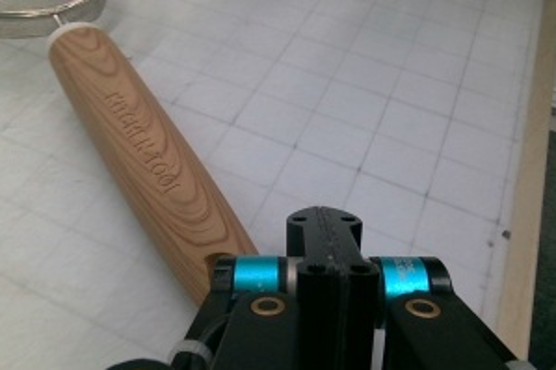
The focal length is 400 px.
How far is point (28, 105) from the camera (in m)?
0.145
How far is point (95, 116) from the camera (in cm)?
11.6
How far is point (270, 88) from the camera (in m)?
0.155
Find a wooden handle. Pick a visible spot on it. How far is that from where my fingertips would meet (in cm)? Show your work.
Where the fingertips would meet: at (317, 245), depth ≈ 11.2 cm
Wooden handle: at (186, 216), depth ≈ 10.6 cm
Ahead = object depth - fingertip depth = 10.6 - 11.2 = -0.6 cm
Right of the fingertips ≈ -3.5 cm
Down from the fingertips ≈ -0.8 cm
Straight-line distance = sqrt(ahead^2 + right^2 + down^2) = sqrt((-0.6)^2 + (-3.5)^2 + (-0.8)^2) = 3.6 cm
